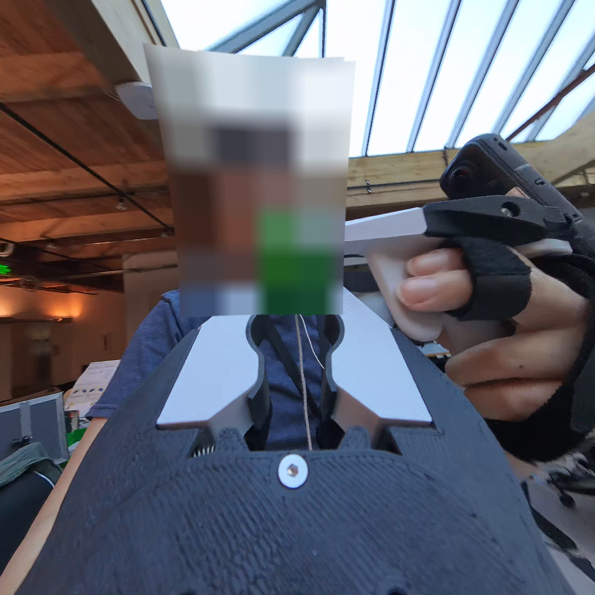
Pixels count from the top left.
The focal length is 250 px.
### which is nearer, pixel (155, 412) or pixel (2, 138)
Tell me briefly.
Pixel (155, 412) is nearer the lens.

### which is nearer, pixel (107, 154) or pixel (75, 13)
Tell me briefly.
Pixel (75, 13) is nearer the lens.

### which is nearer, pixel (442, 149) or pixel (364, 522)
Tell me briefly.
Pixel (364, 522) is nearer the lens.

